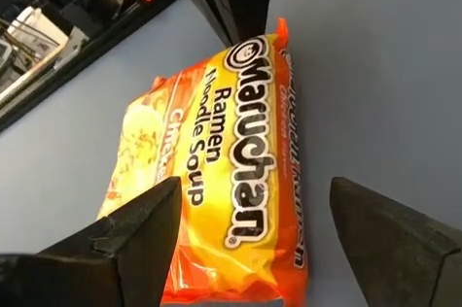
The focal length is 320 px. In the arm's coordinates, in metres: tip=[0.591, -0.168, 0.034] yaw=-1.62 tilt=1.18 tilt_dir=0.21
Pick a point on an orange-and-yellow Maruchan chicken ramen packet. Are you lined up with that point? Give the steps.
Orange-and-yellow Maruchan chicken ramen packet: at (231, 151)
Going straight down, the gripper lands at: (262, 194)
Offset right in the image ≈ -0.009 m
Offset up in the image ≈ 0.020 m
Image right, in the arm's axes = (cos(yaw), sin(yaw)) = (cos(-1.62), sin(-1.62)) = (-0.049, -0.999)
Image up, in the arm's axes = (-sin(yaw), cos(yaw)) = (0.999, -0.049)
Move = offset right × image right + offset up × image up = -0.009 × (-0.049, -0.999) + 0.020 × (0.999, -0.049) = (0.020, 0.008) m
Goal = tip + move = (0.591, -0.168) + (0.020, 0.008) = (0.611, -0.160) m
Distance to move = √(0.020² + 0.008²) = 0.022 m
Lined up (within 0.02 m)? 0.022 ≥ 0.02, so no
